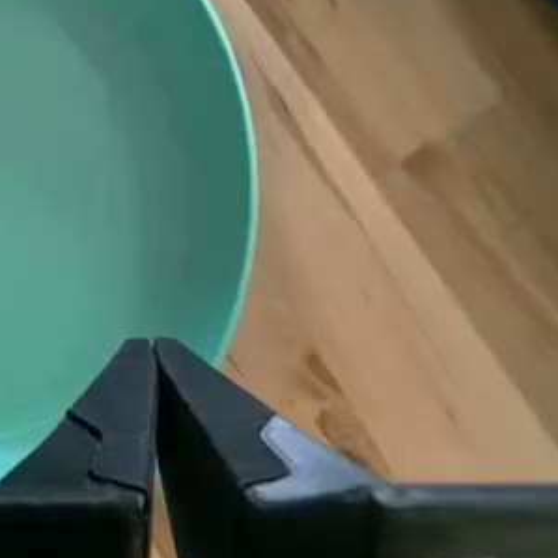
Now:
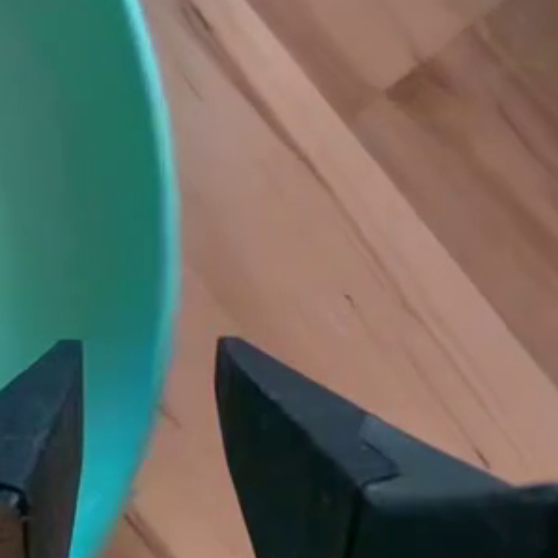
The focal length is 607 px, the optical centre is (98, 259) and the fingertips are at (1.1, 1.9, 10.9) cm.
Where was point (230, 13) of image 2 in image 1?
[300, 101]
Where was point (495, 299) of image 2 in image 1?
[465, 305]
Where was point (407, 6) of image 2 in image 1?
[417, 109]
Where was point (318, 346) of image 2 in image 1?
[342, 327]
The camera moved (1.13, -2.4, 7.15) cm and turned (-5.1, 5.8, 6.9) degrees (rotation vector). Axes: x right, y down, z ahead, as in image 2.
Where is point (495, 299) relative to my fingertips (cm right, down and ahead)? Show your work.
Match in image 1: (465, 305)
Lens distortion: small
Corrected for the turn = (465, 305) rotated by (5.1, -5.8, -6.9) degrees = (385, 211)
Shift in x = 385 − 495 = -110 px
Pixels from centre = 385 − 98 = 287 px
Depth = (focal length × move right − pixels from centre × move ahead) / shift = (607 × 1.13 − 287 × 7.15) / (-110) = (685.91 − 2052.05) / (-110) = -1366.14 / (-110) = 12.4 cm
Right of the camera = (x − centre x) × depth / focal length = (495 − 98) × 12.4 / 607 = 8.1 cm
Down from the camera = (y − centre y) × depth / focal length = (299 − 259) × 12.4 / 607 = 0.8 cm
From the fingertips = (right, down, depth) − fingertips = (8.1, 0.8, 12.4) − (1.1, 1.9, 10.9) = (7.0, -1.1, 1.5) cm
Between the fingers? no
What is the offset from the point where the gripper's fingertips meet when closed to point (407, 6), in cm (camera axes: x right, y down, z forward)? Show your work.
Match in image 1: (417, 109)
Lens distortion: small
Corrected for the turn = (417, 109) rotated by (5.1, -5.8, -6.9) degrees = (327, 25)
Shift in x = 327 − 407 = -80 px
Pixels from centre = 327 − 98 = 229 px
Depth = (focal length × move right − pixels from centre × move ahead) / shift = (607 × 1.13 − 229 × 7.15) / (-80) = (685.91 − 1637.35) / (-80) = -951.44 / (-80) = 11.9 cm
Right of the camera = (x − centre x) × depth / focal length = (407 − 98) × 11.9 / 607 = 6.1 cm
Down from the camera = (y − centre y) × depth / focal length = (6 − 259) × 11.9 / 607 = -5.0 cm
From the fingertips = (right, down, depth) − fingertips = (6.1, -5.0, 11.9) − (1.1, 1.9, 10.9) = (5.0, -6.9, 1.0) cm
Between the fingers? no
